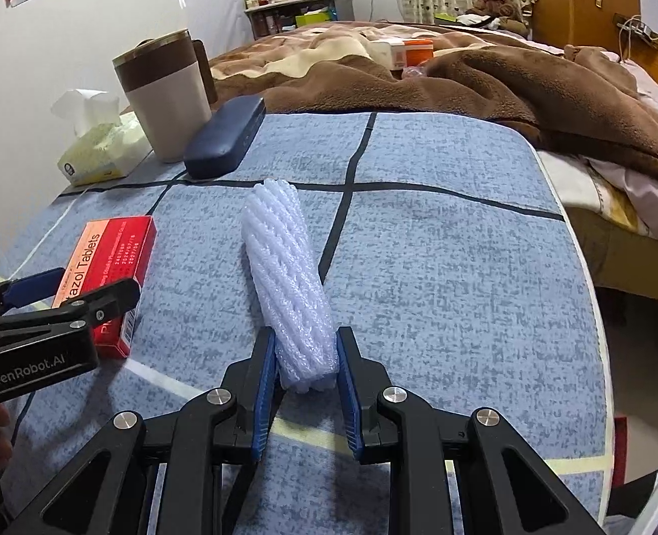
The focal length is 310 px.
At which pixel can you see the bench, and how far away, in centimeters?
(459, 279), 14.7 centimeters

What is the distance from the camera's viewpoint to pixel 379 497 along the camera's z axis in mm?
89

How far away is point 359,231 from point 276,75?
0.563 m

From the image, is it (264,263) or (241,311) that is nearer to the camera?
(264,263)

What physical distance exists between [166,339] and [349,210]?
0.131 meters

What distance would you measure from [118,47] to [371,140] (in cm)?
151.9

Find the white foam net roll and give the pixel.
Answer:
(285,273)

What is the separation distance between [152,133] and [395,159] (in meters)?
0.240

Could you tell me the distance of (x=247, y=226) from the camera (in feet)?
0.483

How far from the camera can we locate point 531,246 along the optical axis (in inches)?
6.03

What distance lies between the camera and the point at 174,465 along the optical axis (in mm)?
49

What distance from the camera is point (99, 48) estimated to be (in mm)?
823

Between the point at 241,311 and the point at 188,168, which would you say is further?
the point at 188,168

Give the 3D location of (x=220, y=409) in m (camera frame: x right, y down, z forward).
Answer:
(-0.027, 0.036, 0.069)

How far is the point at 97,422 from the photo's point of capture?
0.366 feet

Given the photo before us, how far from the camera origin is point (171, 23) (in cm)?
113.9

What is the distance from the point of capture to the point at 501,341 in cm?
12.2

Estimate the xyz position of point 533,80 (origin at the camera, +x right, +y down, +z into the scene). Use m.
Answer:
(0.351, -0.302, 0.360)

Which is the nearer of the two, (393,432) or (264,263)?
(393,432)
